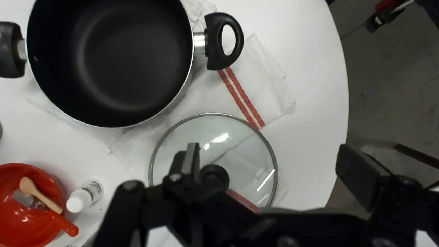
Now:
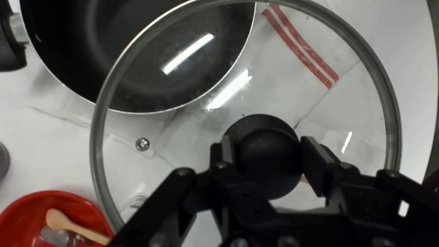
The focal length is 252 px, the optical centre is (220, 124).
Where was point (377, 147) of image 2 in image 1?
[285, 184]
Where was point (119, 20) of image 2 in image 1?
[103, 47]
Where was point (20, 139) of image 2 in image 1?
[12, 119]
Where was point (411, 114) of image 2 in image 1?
[316, 164]
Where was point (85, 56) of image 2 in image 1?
[71, 70]
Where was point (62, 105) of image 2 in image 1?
[49, 100]
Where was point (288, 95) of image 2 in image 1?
[222, 129]
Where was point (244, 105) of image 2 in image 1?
[186, 130]
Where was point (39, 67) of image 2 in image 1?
hidden
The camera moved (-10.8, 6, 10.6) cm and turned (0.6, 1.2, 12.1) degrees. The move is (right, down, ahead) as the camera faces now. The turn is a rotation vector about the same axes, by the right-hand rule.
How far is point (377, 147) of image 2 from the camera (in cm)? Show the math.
Match in image 1: (285, 184)
Lens distortion: small
Corrected for the turn = (285, 184) rotated by (-0.6, -1.2, -12.1) degrees = (291, 172)
Parallax in x = 291 - 377 = -86 px
Pixels from centre = 291 - 220 = 71 px
Depth = (focal length * move right - pixels from centre * move ahead) / parallax = (252 * (-10.8) - 71 * 10.6) / (-86) = (-2721.6 - 752.6) / (-86) = -3474.2 / (-86) = 40.4 cm
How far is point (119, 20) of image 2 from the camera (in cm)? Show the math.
Match in image 1: (103, 47)
Lens distortion: small
Corrected for the turn = (103, 47) rotated by (-0.6, -1.2, -12.1) degrees = (83, 76)
Parallax in y = 76 - 20 = 56 px
Pixels from centre = 76 - 124 = -48 px
Depth = (focal length * move down - pixels from centre * move ahead) / parallax = (252 * 6 - (-48) * 10.6) / 56 = (1512 - (-508.8)) / 56 = 2020.8 / 56 = 36.1 cm
